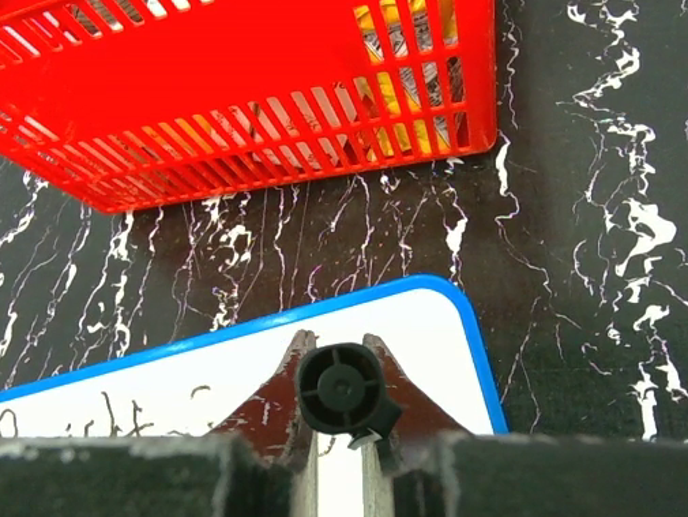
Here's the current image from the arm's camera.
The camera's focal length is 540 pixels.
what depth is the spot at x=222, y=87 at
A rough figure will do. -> 0.36 m
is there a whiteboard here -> Yes
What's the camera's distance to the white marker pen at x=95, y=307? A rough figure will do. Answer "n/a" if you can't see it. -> n/a
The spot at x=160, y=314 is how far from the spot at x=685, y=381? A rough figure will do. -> 0.38 m
